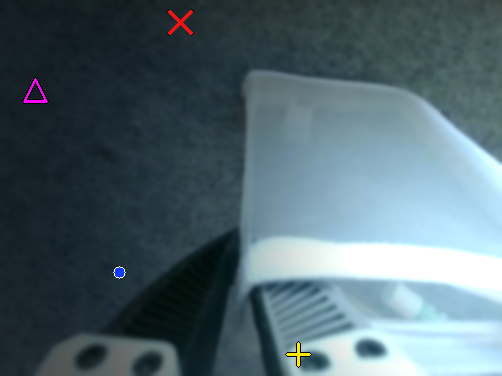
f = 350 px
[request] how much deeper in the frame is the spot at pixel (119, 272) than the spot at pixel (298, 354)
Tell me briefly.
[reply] Roughly 17.9 centimetres.
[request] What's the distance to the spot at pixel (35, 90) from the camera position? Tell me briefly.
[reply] 26.3 centimetres.
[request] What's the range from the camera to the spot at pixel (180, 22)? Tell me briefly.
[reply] Around 28.1 centimetres.
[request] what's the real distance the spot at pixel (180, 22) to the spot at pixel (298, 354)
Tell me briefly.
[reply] 27.3 centimetres
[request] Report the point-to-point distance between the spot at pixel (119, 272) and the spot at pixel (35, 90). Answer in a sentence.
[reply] It comes to 14.9 centimetres.
